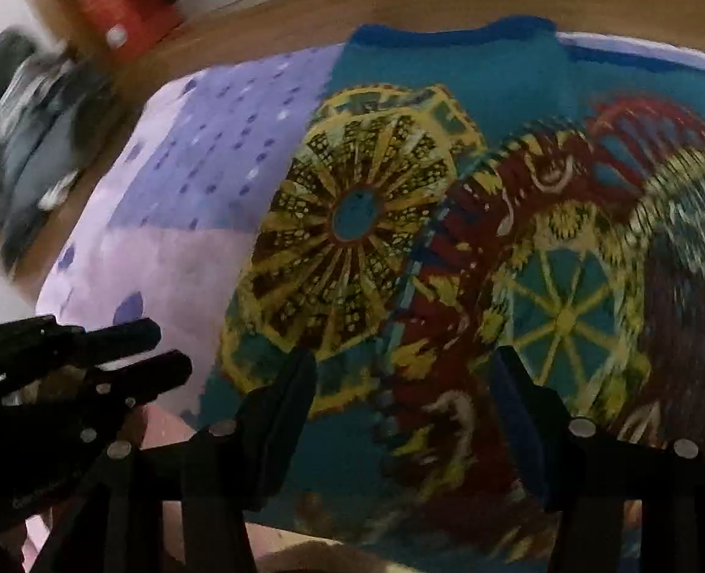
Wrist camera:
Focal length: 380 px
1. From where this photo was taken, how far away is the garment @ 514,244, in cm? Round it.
Roughly 19 centimeters.
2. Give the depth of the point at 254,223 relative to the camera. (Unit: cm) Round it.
28 centimeters.
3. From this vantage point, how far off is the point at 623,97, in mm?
The point at 623,97 sits about 217 millimeters away.
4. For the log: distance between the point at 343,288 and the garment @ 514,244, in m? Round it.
~0.10 meters
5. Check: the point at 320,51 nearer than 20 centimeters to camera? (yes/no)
No
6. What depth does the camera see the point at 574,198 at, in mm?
Somewhere near 193 millimeters.
